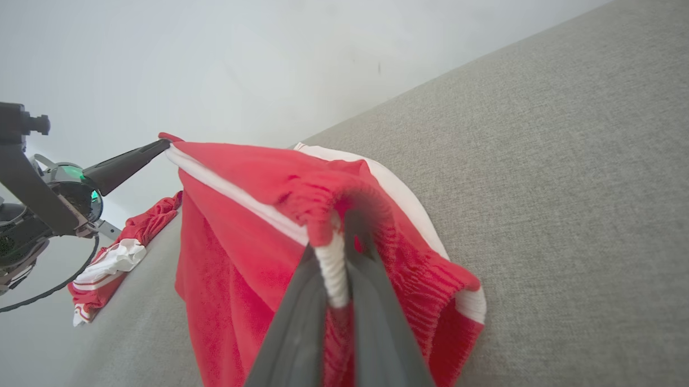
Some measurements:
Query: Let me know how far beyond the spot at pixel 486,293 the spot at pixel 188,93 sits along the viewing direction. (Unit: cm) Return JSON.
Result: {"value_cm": 51.3}
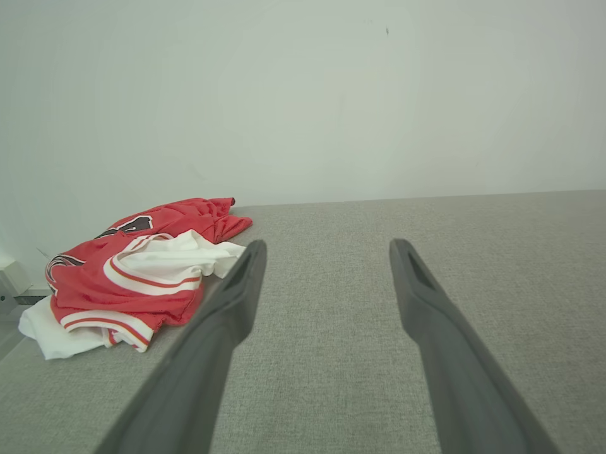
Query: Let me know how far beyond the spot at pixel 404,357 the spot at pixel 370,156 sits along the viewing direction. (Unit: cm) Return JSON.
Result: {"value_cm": 39.9}
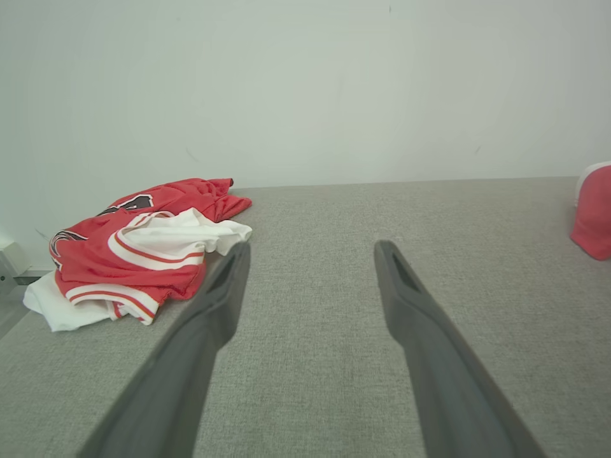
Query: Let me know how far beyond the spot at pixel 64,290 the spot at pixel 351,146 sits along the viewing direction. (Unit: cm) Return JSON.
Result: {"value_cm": 34.4}
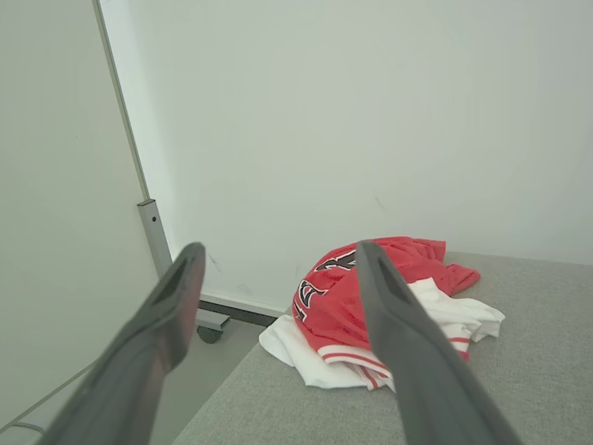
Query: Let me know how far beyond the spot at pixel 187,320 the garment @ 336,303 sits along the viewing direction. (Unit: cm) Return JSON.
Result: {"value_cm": 27.0}
